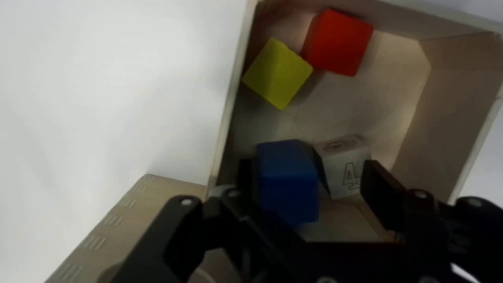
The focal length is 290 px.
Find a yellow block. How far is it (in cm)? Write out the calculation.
Position in the image: (278, 74)
Opposite edges: (260, 96), (293, 51)
Apparent span = sqrt((293 - 260)**2 + (96 - 51)**2) = 56 px
Physical span ~ 3.0 cm
Depth = focal length * physical span / apparent span = 290 * 3.0 / 56 = 15.5 cm
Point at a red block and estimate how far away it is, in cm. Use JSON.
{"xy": [344, 43], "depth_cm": 15.9}
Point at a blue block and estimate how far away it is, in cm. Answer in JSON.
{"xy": [289, 184], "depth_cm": 15.3}
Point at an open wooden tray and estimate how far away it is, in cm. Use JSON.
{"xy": [468, 98], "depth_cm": 15.7}
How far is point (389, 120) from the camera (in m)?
0.20
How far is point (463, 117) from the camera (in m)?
0.16
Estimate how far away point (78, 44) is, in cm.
18.5
